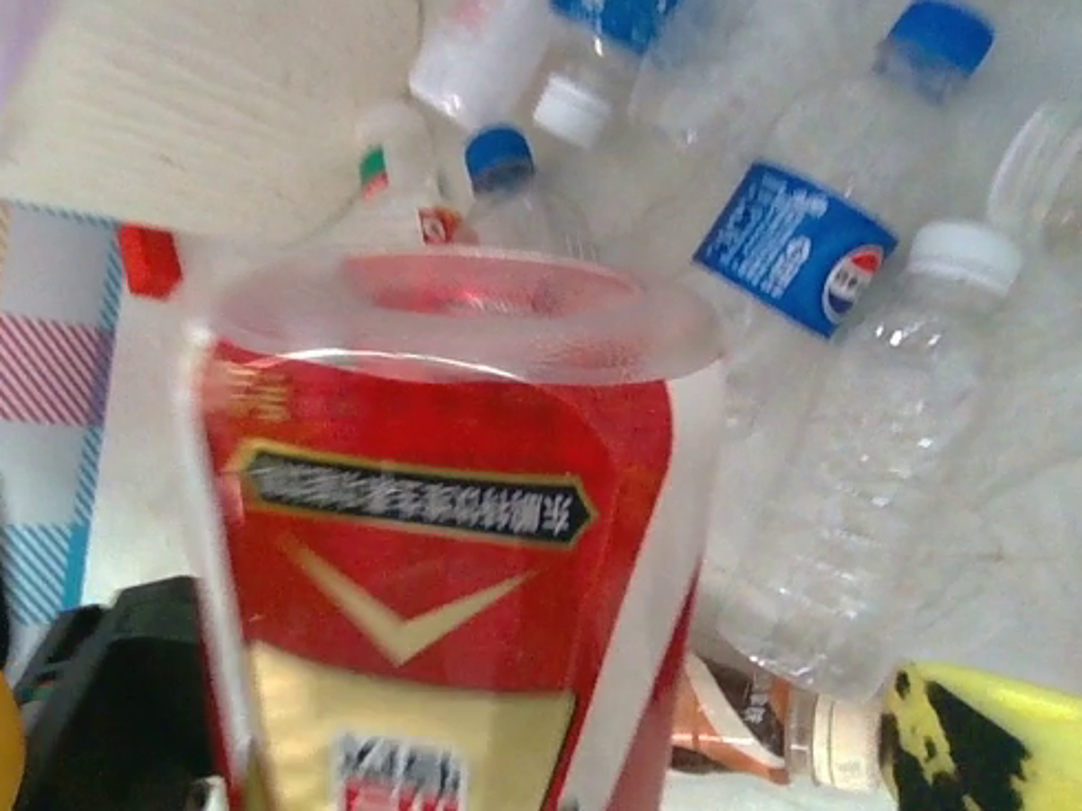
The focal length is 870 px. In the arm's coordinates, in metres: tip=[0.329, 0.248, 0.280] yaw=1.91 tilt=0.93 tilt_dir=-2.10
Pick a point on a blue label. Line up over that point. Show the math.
Blue label: pixel (787, 241)
Spot straight below the gripper: (966, 605)
Error right in the image ≈ -0.028 m
Error up in the image ≈ 0.119 m
Image right, in the arm's axes = (cos(yaw), sin(yaw)) = (cos(1.91), sin(1.91)) = (-0.333, 0.943)
Image up, in the arm's axes = (-sin(yaw), cos(yaw)) = (-0.943, -0.333)
Move = error right × image right + error up × image up = -0.028 × (-0.333, 0.943) + 0.119 × (-0.943, -0.333) = (-0.103, -0.066) m
Goal = tip + move = (0.329, 0.248) + (-0.103, -0.066) = (0.226, 0.182) m
Length of the move = √((-0.103)² + (-0.066)²) = 0.122 m
Lined up already (within 0.02 m)? 0.122 ≥ 0.02, so no
